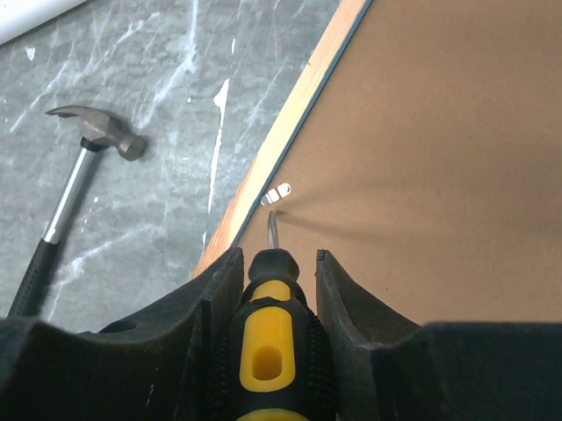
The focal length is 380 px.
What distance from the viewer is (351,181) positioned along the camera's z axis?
0.257 meters

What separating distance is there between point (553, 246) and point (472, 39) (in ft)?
0.455

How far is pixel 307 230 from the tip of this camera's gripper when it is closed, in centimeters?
11.9

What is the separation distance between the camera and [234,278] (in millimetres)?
116

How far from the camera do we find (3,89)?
13.08 inches

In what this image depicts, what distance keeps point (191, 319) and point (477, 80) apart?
23.3cm

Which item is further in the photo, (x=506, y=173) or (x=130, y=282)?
(x=130, y=282)

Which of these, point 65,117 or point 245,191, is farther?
point 65,117

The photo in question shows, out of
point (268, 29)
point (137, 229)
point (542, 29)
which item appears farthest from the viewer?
point (137, 229)

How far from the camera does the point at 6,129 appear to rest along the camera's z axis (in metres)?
0.335

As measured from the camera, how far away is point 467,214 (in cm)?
23.9

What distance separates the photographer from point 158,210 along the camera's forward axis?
0.304 meters

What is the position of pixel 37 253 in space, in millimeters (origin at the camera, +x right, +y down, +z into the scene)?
(-201, 35, 319)

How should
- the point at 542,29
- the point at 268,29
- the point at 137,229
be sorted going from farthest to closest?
the point at 137,229
the point at 268,29
the point at 542,29

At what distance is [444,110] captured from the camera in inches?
9.38

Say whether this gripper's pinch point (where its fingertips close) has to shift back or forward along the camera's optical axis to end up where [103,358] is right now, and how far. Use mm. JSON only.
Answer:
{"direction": "back", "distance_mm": 107}

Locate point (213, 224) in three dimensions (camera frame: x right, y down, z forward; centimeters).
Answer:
(-5.1, 1.1, 29.2)

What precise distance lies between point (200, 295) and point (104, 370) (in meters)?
0.052

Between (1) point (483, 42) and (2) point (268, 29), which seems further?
(2) point (268, 29)

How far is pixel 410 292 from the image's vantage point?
0.251 meters

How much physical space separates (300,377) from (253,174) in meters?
0.193

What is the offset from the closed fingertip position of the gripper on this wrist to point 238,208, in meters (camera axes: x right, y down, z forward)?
(-0.029, -0.020, 0.119)

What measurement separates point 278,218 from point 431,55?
147 mm

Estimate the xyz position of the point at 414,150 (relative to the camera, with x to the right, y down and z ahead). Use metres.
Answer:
(0.087, -0.039, 0.245)

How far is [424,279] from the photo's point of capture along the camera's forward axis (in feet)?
0.815

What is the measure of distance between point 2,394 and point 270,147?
9.34 inches

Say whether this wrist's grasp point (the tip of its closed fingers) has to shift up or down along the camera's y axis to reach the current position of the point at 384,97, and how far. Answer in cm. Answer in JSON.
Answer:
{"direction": "up", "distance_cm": 9.2}
